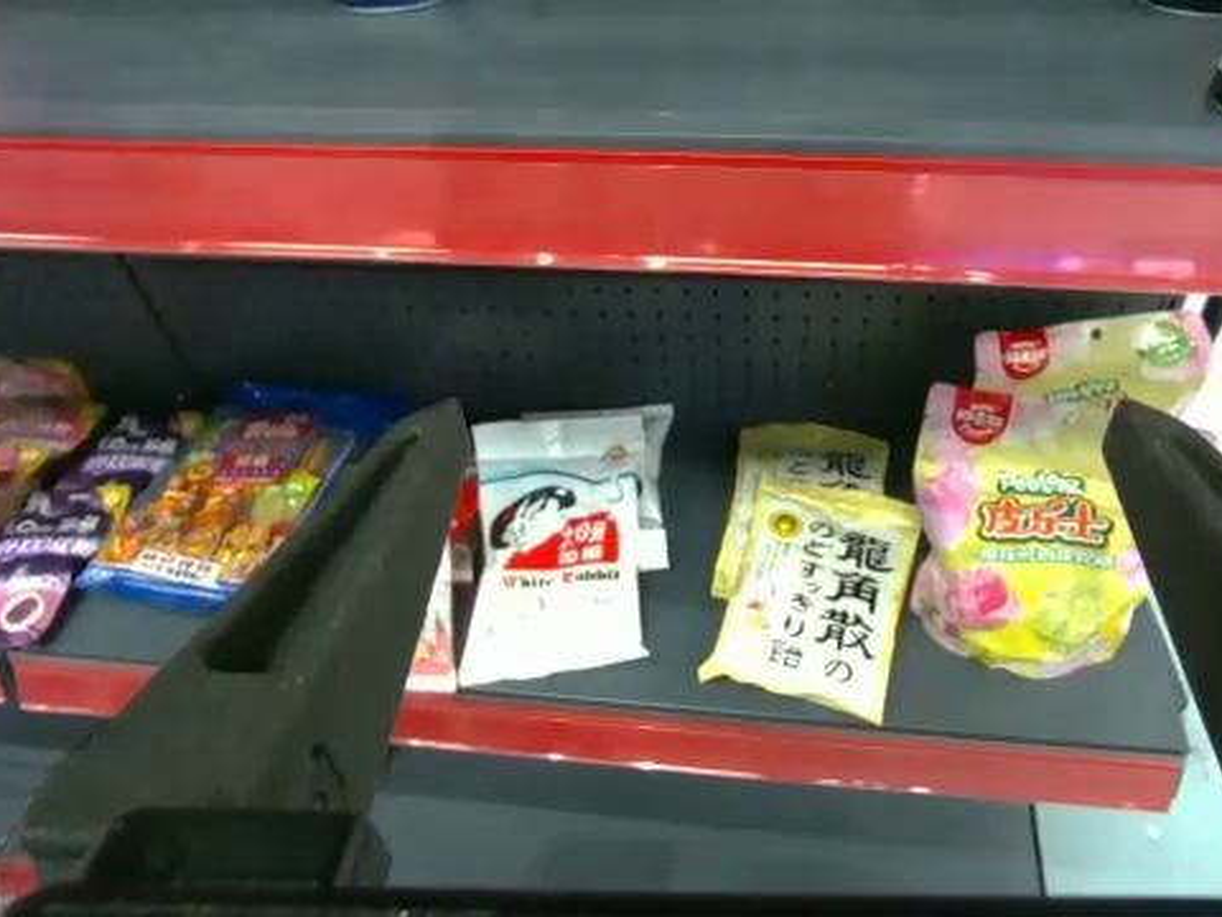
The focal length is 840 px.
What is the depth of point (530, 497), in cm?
67.1
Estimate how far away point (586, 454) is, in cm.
69.8
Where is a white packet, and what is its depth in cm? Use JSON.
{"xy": [558, 599], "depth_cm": 62.6}
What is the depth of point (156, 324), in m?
0.772
